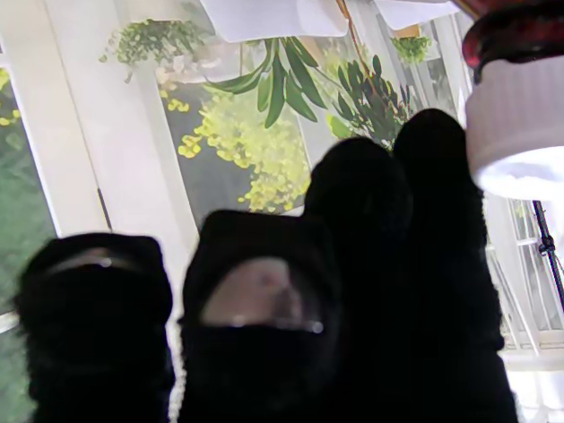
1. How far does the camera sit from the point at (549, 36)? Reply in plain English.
From where the picture was taken, the point at (549, 36) is about 9 cm away.
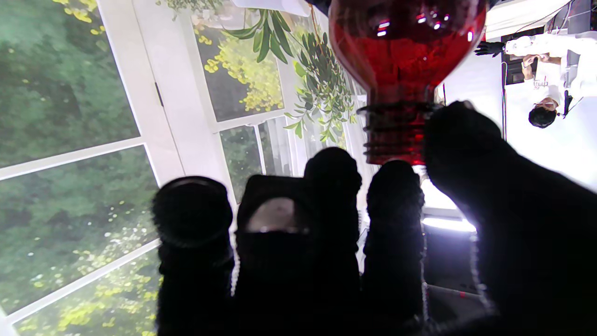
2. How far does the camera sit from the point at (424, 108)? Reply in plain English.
From where the picture was taken, the point at (424, 108) is about 10 cm away.
